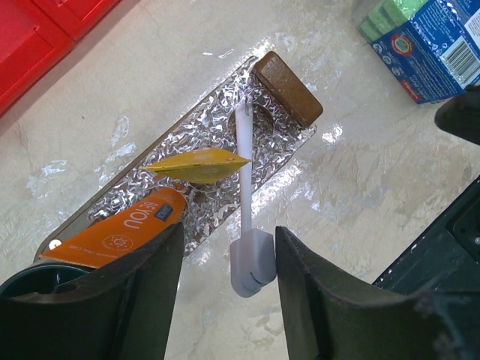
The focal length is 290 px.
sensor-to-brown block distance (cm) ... 20.9
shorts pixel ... no shorts in view
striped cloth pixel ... not in view
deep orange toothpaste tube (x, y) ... column 128, row 229
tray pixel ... column 181, row 135
